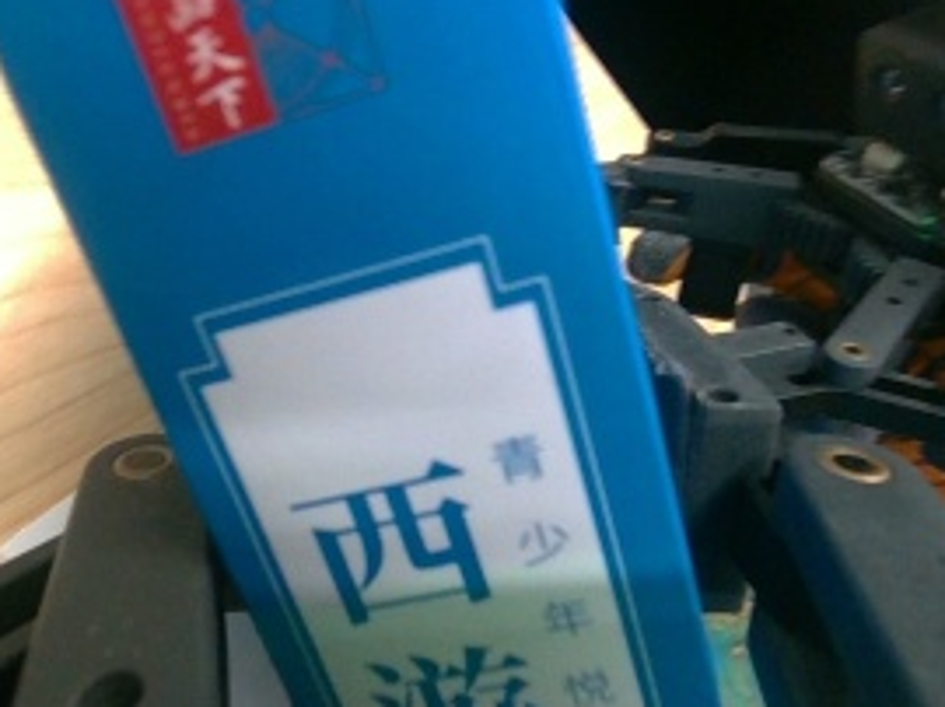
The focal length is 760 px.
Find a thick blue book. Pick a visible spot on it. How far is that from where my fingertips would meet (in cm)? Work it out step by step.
Where the fingertips would meet: pixel (437, 343), depth ≈ 11.4 cm
Thick blue book: pixel (281, 36), depth ≈ 4.6 cm
Ahead = object depth - fingertip depth = 4.6 - 11.4 = -6.8 cm
Right of the fingertips ≈ -1.5 cm
Down from the fingertips ≈ -2.3 cm
Straight-line distance = sqrt(ahead^2 + right^2 + down^2) = sqrt((-6.8)^2 + (-1.5)^2 + (-2.3)^2) = 7.3 cm
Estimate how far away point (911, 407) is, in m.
0.142
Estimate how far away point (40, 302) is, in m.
0.163
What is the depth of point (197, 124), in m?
0.048
